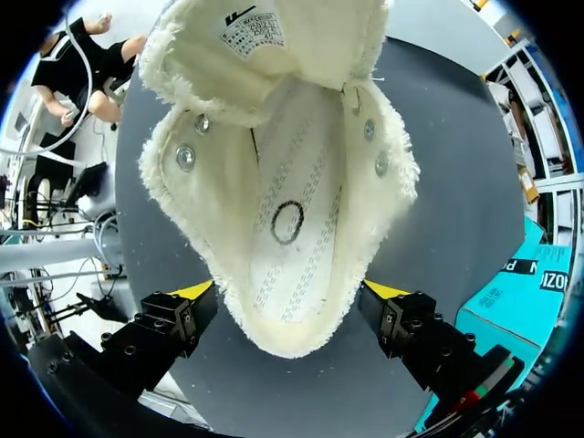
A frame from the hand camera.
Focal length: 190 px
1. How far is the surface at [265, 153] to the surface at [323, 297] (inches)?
Around 4.7 inches.
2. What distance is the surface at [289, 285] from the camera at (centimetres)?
Around 14.2 centimetres.
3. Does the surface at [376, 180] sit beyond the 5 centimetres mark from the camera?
Yes.
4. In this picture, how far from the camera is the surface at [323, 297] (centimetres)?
Around 14.0 centimetres.
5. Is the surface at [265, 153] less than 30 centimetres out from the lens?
Yes.
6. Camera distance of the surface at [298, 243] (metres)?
Around 0.145 metres.
